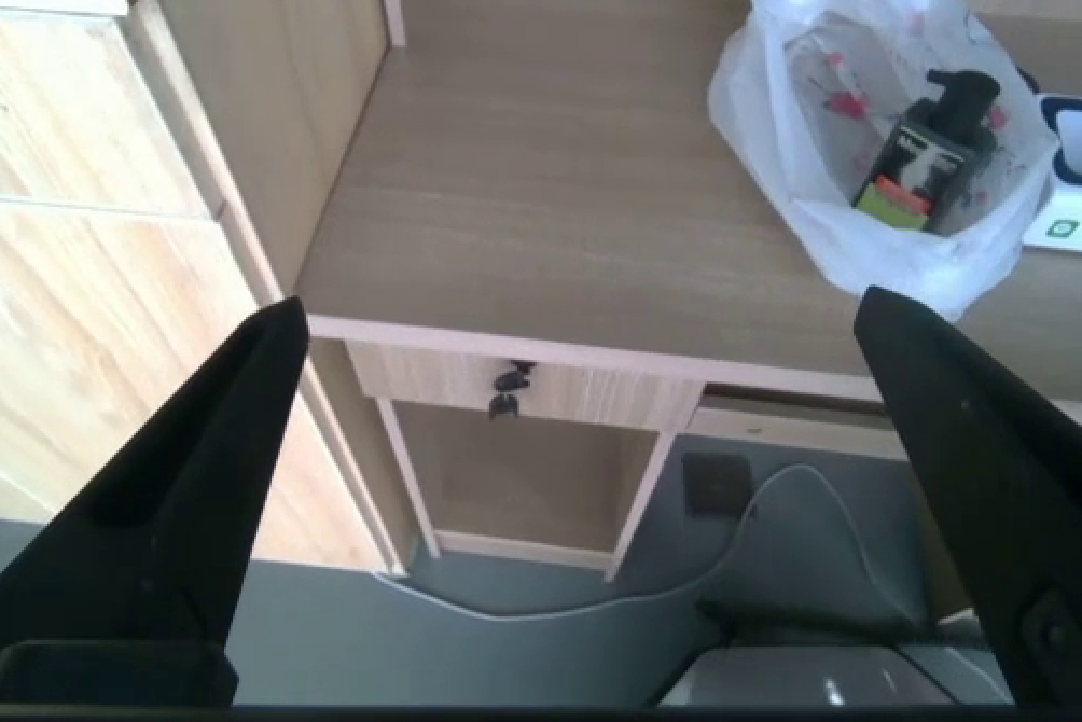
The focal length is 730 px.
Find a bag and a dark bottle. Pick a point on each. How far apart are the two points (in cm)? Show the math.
Bag: pixel (861, 20), depth ≈ 60.6 cm
Dark bottle: pixel (940, 143), depth ≈ 47.0 cm
Offset in the image plane ≈ 14.2 cm
Depth offset = 60.6 - 47.0 = 13.6 cm
Total distance = sqrt(offset in the image plane^2 + depth offset^2) = sqrt(14.2^2 + 13.6^2) = 19.7 cm
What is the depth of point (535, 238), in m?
0.540
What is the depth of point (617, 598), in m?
1.046
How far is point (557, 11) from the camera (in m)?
0.707
